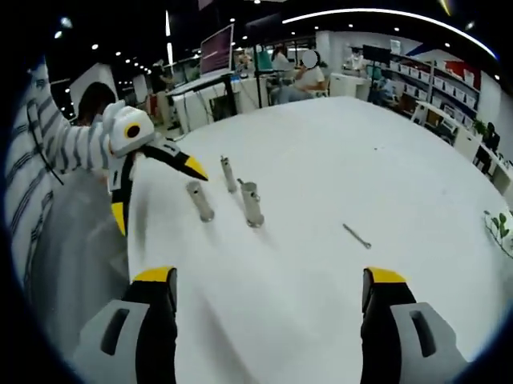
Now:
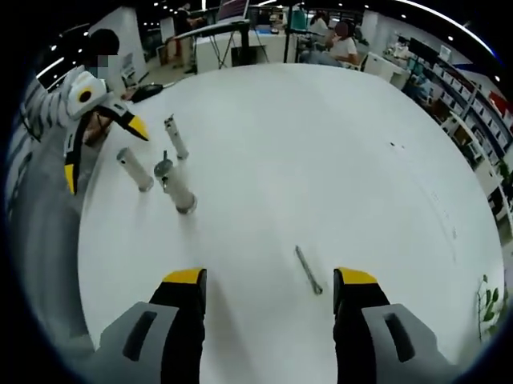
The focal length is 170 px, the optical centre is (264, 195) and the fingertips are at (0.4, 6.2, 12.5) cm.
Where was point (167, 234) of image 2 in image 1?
[247, 245]
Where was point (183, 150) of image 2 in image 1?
[233, 184]
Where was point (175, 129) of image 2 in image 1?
[230, 167]
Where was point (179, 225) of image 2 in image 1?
[255, 237]
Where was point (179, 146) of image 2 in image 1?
[232, 180]
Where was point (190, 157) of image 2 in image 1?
[239, 189]
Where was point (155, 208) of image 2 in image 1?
[225, 231]
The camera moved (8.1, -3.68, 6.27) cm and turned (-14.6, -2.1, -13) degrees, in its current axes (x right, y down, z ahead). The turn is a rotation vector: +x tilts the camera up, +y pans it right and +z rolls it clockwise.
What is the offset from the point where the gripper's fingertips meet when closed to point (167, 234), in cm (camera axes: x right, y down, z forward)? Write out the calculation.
Same point in image 1: (247, 245)
Lens distortion: too large to triangulate
Depth by eye ≈ 15.6 cm
Right of the camera ≈ -10.2 cm
Down from the camera ≈ 4.1 cm
From the fingertips = (right, down, depth) − fingertips = (-10.2, 4.1, 15.6) − (0.4, 6.2, 12.5) = (-10.6, -2.1, 3.1) cm
If I closed now, would that point be between the fingertips? no
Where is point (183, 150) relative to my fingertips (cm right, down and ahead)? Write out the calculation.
Same point in image 1: (233, 184)
Lens distortion: too large to triangulate
Depth by eye ≈ 20.2 cm
Right of the camera ≈ -10.8 cm
Down from the camera ≈ -6.0 cm
From the fingertips = (right, down, depth) − fingertips = (-10.8, -6.0, 20.2) − (0.4, 6.2, 12.5) = (-11.2, -12.2, 7.7) cm
If I closed now, would that point be between the fingertips? no
